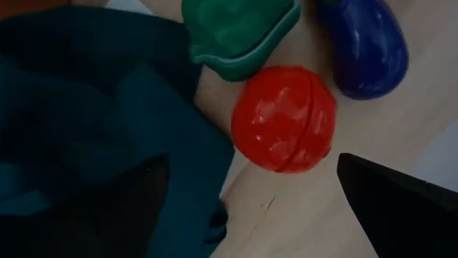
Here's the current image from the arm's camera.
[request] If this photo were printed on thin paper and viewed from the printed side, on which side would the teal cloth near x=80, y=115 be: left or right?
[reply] left
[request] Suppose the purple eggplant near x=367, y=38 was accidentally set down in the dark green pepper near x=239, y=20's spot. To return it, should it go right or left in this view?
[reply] right
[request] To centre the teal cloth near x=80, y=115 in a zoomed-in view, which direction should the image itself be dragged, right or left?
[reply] right
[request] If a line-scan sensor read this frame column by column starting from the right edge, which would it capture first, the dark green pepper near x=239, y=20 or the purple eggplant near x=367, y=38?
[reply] the purple eggplant
